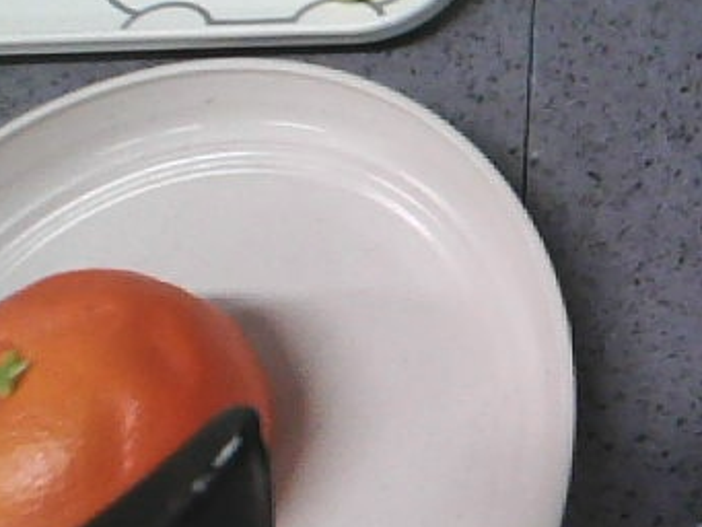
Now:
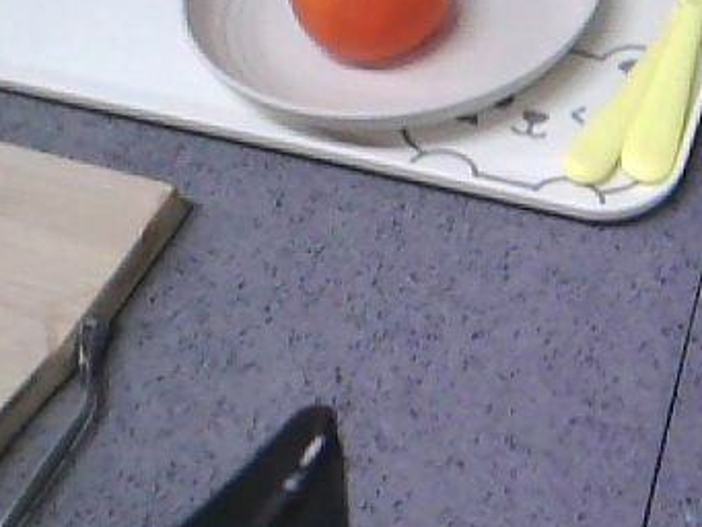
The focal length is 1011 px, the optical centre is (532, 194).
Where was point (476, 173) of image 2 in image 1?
[208, 24]
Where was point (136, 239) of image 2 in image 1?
out of view
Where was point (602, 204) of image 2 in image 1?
[381, 18]
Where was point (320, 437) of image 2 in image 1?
on the gripper
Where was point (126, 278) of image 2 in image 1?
out of view
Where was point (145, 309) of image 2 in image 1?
out of view
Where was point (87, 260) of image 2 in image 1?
out of view
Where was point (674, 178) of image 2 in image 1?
out of view
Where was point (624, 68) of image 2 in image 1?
out of view
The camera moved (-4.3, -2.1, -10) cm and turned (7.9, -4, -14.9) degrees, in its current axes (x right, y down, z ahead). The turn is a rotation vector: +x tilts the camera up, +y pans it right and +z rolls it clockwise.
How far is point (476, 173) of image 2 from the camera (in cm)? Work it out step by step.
Same point in image 1: (208, 24)
Lens distortion: small
With the camera's turn undone = (208, 24) rotated by (-7.9, 4, 14.9) degrees = (323, 100)
Disparity in x = 323 - 476 = -153 px
Pixels from centre = 323 - 532 = -209 px
Depth = (focal length × move right - pixels from centre × move ahead) / disparity = (1011 × (-4.3) - (-209) × (-10)) / (-153) = (-4347.3 - 2090) / (-153) = -6437.3 / (-153) = 42.1 cm
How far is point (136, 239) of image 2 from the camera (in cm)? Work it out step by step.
Same point in image 1: out of view, so can't triangulate
Depth ≈ 39.2 cm
